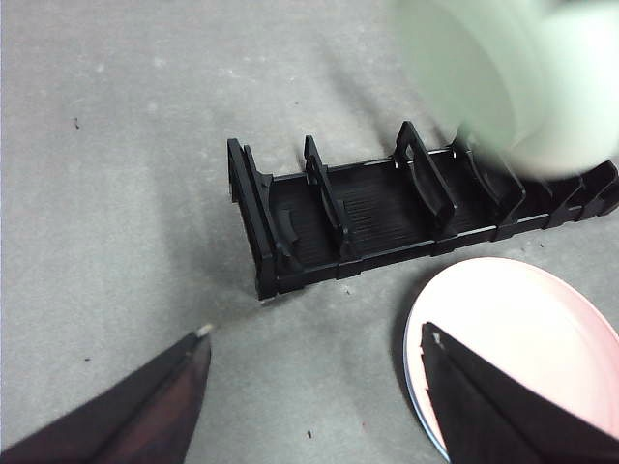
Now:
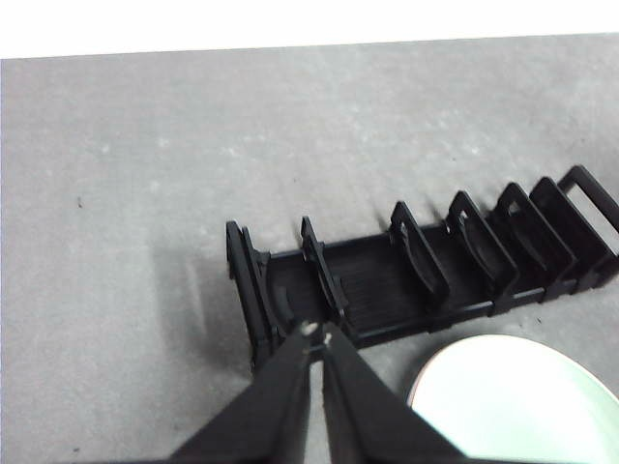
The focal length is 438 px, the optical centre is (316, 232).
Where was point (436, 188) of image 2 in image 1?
[443, 112]
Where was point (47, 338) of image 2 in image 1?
[53, 256]
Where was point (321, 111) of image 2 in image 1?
[325, 31]
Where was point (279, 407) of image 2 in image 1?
on the gripper
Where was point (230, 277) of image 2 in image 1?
[233, 200]
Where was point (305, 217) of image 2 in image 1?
[308, 137]
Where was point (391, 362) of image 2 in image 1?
[393, 283]
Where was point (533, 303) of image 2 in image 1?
[536, 228]
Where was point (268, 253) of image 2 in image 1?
[271, 176]
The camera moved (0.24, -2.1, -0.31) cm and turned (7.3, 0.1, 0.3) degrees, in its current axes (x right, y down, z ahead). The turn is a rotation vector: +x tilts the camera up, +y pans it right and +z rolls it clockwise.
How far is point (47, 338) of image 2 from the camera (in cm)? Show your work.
Match in image 1: (53, 256)
Lens distortion: small
Corrected for the turn = (53, 256) rotated by (-7.3, -0.1, -0.3) degrees = (48, 314)
Shift in y = 314 - 338 = -24 px
Pixels from centre = 314 - 232 = 82 px
Depth = (focal length × move down - pixels from centre × move ahead) / shift = (438 × (-2.1) - 82 × (-0.31)) / (-24) = (-919.8 - (-25.42)) / (-24) = -894.38 / (-24) = 37.3 cm
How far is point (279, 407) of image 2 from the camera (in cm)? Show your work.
Match in image 1: it moves with the camera, so can't triangulate
Depth by eye ≈ 8.0 cm
